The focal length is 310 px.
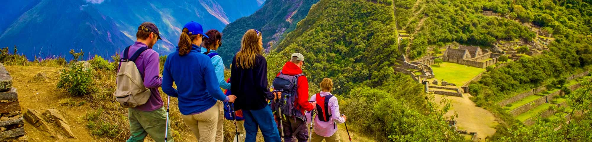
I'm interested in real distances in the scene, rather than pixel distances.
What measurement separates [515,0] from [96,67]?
77997mm

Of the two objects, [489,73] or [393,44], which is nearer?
[489,73]

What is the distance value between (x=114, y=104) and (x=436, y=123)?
5.40m

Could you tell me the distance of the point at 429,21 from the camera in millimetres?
50062

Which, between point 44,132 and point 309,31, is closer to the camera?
point 44,132

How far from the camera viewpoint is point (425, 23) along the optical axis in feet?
162

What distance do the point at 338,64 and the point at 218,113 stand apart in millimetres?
43293

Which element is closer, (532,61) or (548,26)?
(532,61)

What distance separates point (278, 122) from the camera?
3.38 meters

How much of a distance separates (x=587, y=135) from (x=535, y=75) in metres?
41.2

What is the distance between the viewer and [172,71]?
2.61 metres

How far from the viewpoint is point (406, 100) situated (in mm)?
19750

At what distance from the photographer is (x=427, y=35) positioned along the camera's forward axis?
149 ft

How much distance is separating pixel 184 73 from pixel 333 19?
194 feet

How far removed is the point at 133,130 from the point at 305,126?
168cm

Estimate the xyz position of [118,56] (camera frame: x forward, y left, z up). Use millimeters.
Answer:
(5773, 3275, 260)

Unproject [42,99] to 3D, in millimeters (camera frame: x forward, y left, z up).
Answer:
(4008, 3250, -370)

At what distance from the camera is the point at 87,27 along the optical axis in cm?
1828

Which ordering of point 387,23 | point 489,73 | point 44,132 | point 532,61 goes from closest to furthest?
1. point 44,132
2. point 489,73
3. point 532,61
4. point 387,23

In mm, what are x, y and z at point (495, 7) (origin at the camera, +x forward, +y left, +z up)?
(60500, -38678, 12357)

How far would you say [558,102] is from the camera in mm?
32188

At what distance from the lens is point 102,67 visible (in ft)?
17.0

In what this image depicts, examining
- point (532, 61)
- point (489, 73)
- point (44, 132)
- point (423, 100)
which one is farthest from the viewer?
point (532, 61)
